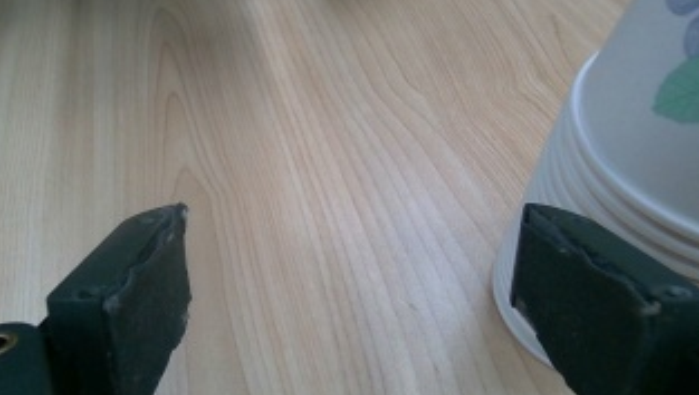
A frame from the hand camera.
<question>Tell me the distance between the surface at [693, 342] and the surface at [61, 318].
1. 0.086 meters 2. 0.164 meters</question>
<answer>1. 0.086 meters</answer>
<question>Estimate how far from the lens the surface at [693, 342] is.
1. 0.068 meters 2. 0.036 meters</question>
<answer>1. 0.068 meters</answer>
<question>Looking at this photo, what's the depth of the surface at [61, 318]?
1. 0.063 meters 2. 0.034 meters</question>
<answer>1. 0.063 meters</answer>
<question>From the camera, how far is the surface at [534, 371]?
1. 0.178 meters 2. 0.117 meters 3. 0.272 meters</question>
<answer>1. 0.178 meters</answer>
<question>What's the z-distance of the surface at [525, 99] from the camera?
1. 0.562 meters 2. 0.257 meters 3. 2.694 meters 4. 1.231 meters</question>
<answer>2. 0.257 meters</answer>
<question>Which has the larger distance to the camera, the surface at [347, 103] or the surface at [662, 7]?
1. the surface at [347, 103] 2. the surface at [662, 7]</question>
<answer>1. the surface at [347, 103]</answer>
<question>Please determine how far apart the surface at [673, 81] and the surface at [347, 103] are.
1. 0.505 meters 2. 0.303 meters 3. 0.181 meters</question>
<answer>3. 0.181 meters</answer>
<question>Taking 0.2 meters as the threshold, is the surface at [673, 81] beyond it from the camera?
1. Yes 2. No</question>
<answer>2. No</answer>
